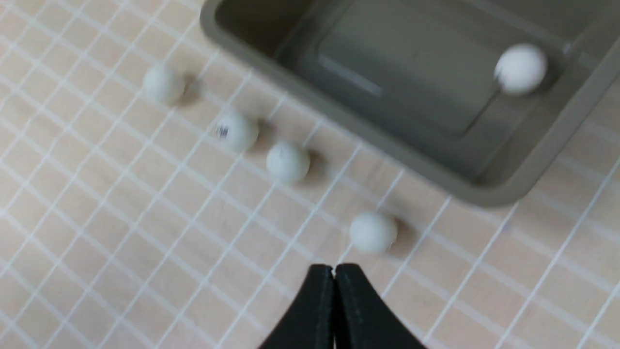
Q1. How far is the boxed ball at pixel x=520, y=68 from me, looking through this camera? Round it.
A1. about 0.37 meters

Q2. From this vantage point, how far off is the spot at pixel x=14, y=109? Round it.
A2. about 0.51 meters

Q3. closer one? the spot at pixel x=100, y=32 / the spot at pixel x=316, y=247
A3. the spot at pixel x=316, y=247

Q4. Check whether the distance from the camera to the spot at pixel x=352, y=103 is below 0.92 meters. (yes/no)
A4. yes

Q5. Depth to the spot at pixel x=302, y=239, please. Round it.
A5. about 0.41 meters

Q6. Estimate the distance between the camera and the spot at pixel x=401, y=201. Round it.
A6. about 0.39 meters

